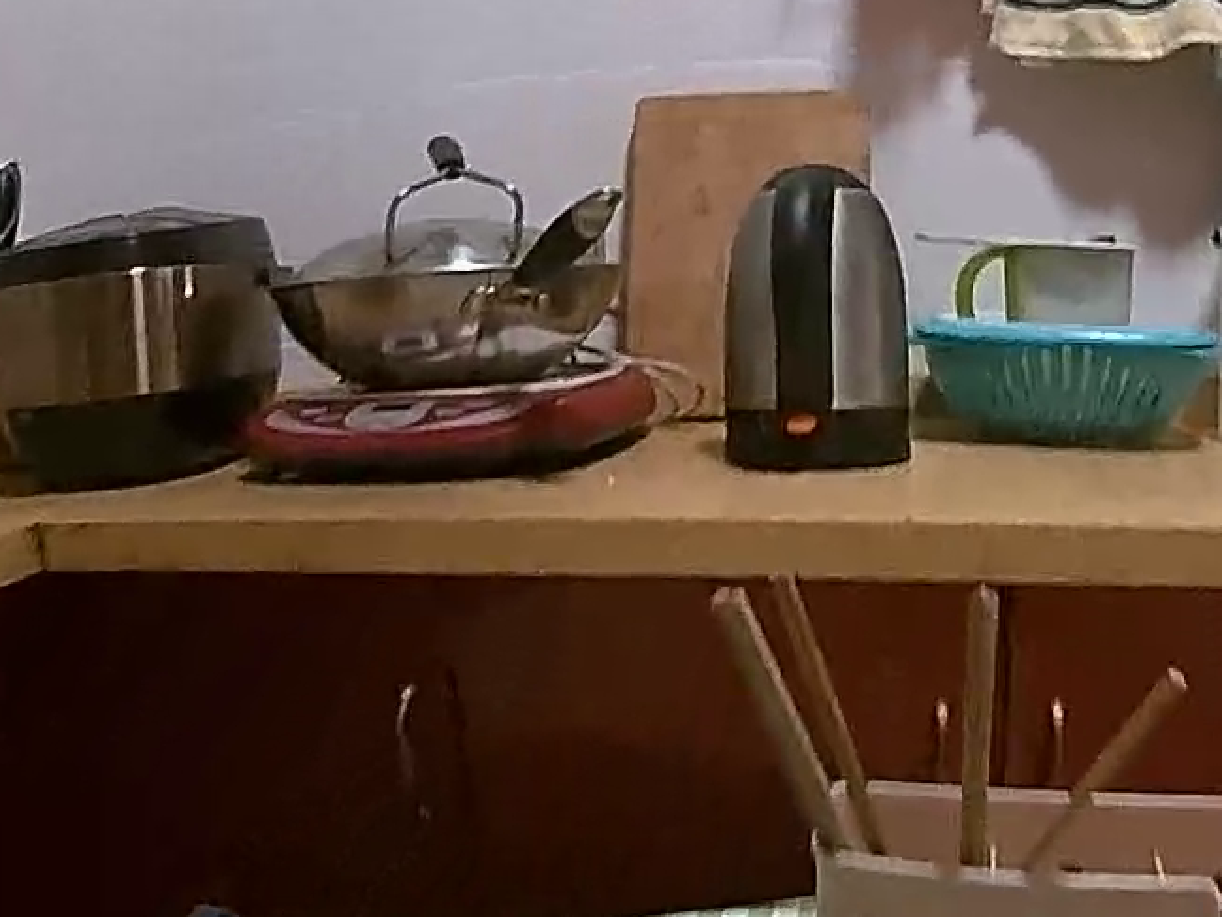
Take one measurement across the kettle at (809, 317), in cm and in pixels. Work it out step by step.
True span ≈ 13.9 cm
Endpoints: (725, 317), (906, 317)
Span in the image = 906 - 725 = 181 px
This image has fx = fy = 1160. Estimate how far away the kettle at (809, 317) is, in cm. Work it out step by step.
Distance from the camera = focal length × true span / span in the image = 1160 × 13.9 / 181 = 89.1 cm
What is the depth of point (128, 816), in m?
0.841
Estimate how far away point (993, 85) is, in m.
1.147
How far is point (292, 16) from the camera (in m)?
1.204
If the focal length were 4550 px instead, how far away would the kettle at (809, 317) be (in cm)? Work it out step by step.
Distance from the camera = focal length × true span / span in the image = 4550 × 13.9 / 181 = 349.4 cm
